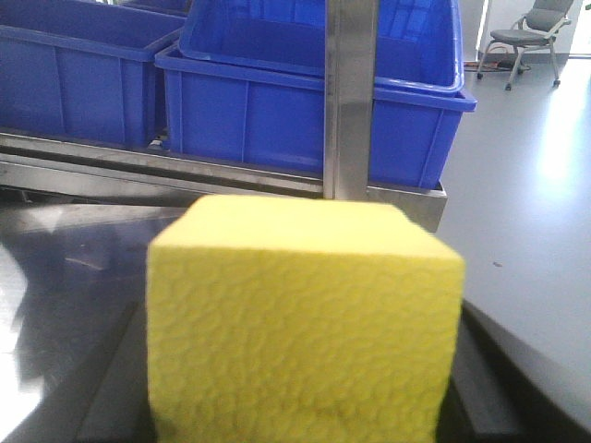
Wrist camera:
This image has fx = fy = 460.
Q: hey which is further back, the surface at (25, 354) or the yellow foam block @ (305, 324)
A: surface at (25, 354)
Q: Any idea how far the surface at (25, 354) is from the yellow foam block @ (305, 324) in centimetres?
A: 45.5
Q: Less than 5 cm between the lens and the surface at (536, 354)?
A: No
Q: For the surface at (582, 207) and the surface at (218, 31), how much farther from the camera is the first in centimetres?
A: 144.4
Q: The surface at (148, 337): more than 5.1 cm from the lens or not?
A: Yes
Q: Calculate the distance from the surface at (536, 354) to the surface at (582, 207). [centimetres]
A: 267.8
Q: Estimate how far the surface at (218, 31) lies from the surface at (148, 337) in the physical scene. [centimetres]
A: 91.1
